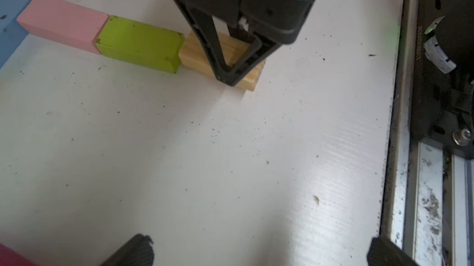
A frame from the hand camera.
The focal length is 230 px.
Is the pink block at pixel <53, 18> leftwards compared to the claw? Yes
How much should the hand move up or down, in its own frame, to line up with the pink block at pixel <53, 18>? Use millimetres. Up by 74 millimetres
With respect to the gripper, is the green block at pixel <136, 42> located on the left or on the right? Left
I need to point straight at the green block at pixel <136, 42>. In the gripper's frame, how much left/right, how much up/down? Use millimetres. Left by 99 millimetres; up by 58 millimetres
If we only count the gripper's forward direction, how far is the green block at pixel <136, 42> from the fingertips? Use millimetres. About 121 millimetres
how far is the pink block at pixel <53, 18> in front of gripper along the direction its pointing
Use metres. About 0.128 metres
